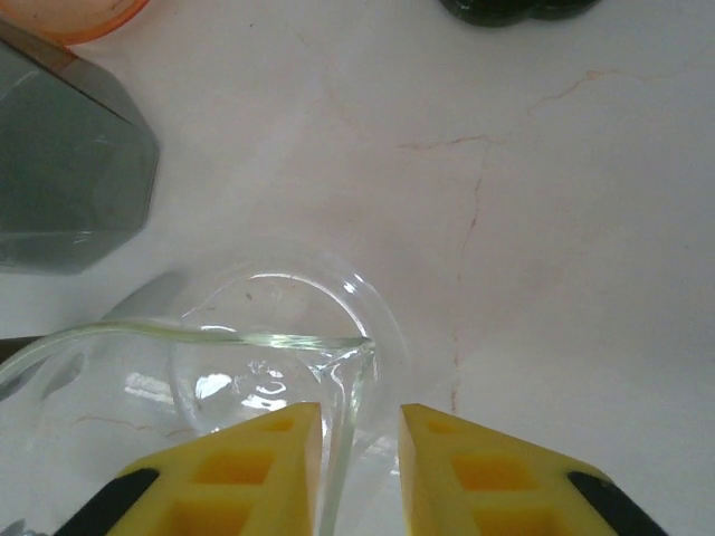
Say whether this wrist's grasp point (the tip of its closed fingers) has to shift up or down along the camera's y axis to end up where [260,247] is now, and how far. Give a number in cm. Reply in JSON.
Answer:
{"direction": "up", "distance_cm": 4.3}

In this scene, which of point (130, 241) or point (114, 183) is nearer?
point (114, 183)

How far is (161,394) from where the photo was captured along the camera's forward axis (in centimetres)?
18.6

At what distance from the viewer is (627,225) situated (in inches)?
6.97

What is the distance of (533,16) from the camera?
0.176 m

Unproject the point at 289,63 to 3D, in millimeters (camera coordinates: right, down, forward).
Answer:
(-28, -87, 186)

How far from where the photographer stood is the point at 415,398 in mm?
184

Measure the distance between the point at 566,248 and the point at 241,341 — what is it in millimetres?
140

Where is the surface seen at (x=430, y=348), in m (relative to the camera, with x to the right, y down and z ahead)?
(0.031, 0.034, 0.184)

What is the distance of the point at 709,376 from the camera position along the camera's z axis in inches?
6.93

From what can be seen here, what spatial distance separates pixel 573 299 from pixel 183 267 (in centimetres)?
16.5

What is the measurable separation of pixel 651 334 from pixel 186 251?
0.198 m

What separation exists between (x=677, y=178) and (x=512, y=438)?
0.159m

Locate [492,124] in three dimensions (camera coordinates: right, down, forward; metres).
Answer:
(0.056, -0.059, 0.180)

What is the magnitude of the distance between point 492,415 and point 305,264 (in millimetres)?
101

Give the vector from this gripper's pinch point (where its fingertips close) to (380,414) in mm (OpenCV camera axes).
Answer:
(9, 28, 91)

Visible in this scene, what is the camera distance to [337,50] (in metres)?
0.184

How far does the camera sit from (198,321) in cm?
18.9

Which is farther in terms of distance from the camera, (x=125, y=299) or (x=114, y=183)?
(x=125, y=299)

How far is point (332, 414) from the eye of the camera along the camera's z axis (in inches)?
7.29

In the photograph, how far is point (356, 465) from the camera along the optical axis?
7.34 inches

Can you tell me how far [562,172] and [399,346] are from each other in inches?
3.86

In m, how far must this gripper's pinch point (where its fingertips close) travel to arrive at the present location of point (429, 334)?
0.095

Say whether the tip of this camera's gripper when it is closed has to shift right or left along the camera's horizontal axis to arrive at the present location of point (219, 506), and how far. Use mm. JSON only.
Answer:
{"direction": "left", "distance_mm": 20}

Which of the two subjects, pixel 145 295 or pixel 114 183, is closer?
pixel 114 183
